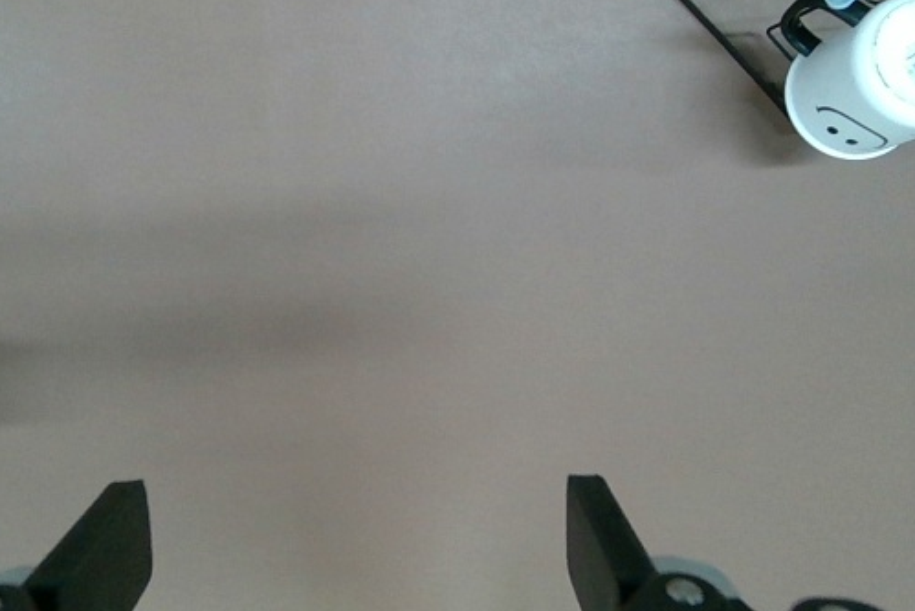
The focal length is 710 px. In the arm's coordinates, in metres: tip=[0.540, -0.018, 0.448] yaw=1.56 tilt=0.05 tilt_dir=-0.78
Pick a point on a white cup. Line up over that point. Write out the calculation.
White cup: pixel (897, 77)
Going straight down, the gripper lands at: (407, 222)
Error right in the image ≈ 0.305 m
Error up in the image ≈ 0.109 m
Image right, in the arm's axes = (cos(yaw), sin(yaw)) = (cos(1.56), sin(1.56)) = (0.011, 1.000)
Image up, in the arm's axes = (-sin(yaw), cos(yaw)) = (-1.000, 0.011)
Move = error right · image right + error up · image up = 0.305 · (0.011, 1.000) + 0.109 · (-1.000, 0.011) = (-0.106, 0.306) m
Target = tip + move = (0.540, -0.018) + (-0.106, 0.306) = (0.434, 0.288) m
Distance to move = √((-0.106)² + 0.306²) = 0.324 m
Already lined up (within 0.02 m)? 0.324 ≥ 0.02, so no
